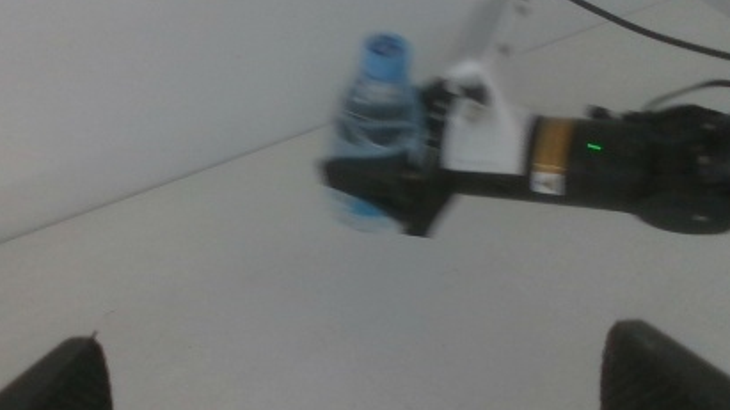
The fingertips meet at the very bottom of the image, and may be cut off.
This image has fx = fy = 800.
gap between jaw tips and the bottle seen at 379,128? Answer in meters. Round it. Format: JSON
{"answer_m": 0.38}
